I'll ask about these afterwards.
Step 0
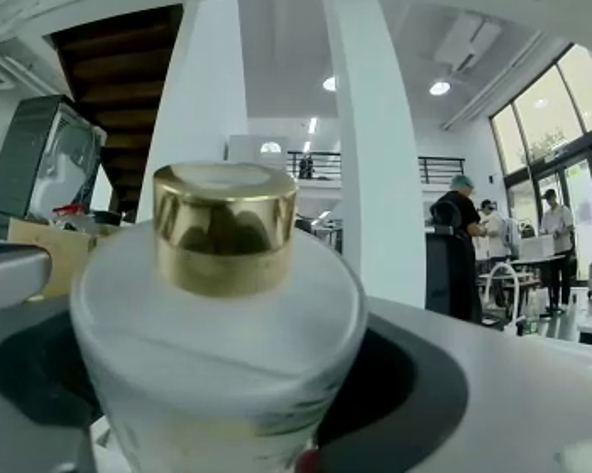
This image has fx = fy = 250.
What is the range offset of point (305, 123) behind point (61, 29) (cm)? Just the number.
521
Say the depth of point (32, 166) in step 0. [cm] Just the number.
97
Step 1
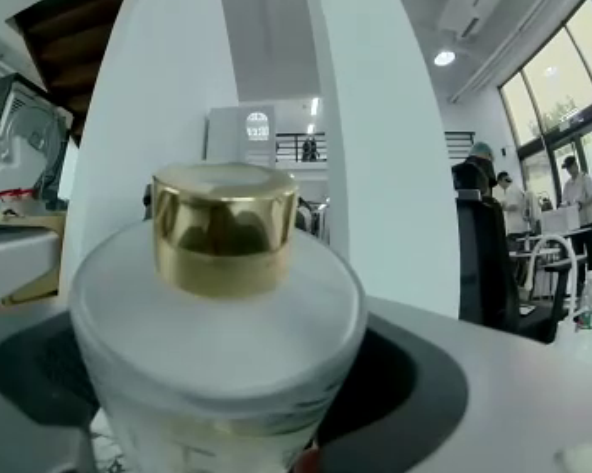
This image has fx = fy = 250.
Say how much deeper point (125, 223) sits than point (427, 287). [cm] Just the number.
43
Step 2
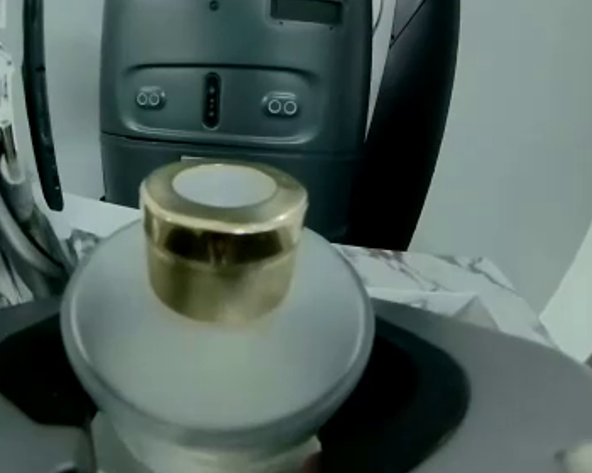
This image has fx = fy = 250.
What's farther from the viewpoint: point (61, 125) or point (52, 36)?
point (61, 125)
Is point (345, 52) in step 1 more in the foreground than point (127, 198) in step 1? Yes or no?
Yes
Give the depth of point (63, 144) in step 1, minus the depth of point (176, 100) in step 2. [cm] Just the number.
84
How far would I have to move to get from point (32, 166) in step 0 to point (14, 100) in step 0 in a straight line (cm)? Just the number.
228
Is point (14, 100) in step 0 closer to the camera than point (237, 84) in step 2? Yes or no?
No
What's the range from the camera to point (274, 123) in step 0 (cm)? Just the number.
608
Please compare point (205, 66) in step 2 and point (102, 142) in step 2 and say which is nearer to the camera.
point (205, 66) in step 2
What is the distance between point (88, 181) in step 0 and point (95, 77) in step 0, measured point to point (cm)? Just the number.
109
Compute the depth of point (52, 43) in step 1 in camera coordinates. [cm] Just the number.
106
